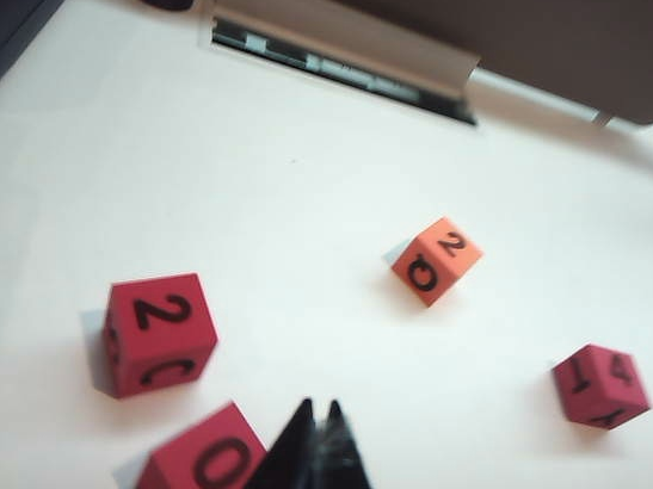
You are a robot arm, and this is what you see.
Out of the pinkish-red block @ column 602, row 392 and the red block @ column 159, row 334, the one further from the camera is the pinkish-red block.
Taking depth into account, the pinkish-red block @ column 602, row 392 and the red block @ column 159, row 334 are 13.7 inches apart.
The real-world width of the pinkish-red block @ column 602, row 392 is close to 2.7 inches.
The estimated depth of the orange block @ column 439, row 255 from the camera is 18.4 inches.
